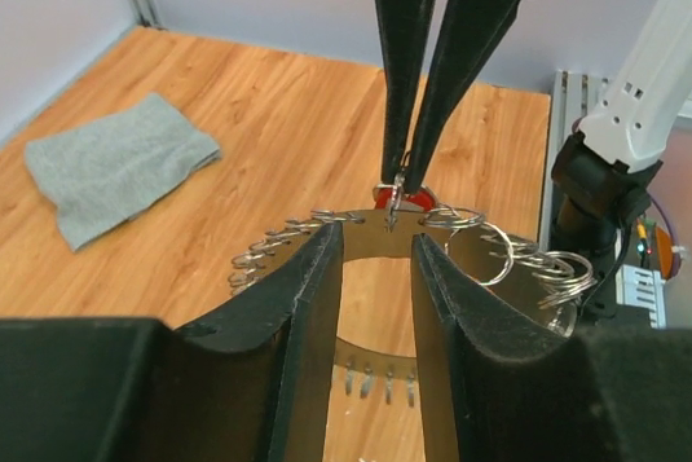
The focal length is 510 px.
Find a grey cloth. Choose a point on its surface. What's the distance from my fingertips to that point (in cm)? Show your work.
Where the fingertips would meet: at (372, 238), depth: about 14.9 cm
Grey cloth: at (123, 165), depth: about 62.1 cm
Ahead = object depth - fingertip depth = 62.1 - 14.9 = 47.2 cm
Right of the fingertips: about -31.1 cm
Down from the fingertips: about -3.1 cm
Distance = sqrt(ahead^2 + right^2 + down^2) = sqrt(47.2^2 + (-31.1)^2 + (-3.1)^2) = 56.6 cm
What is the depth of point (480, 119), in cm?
71.2
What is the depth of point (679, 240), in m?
0.573
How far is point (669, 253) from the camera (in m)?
0.555
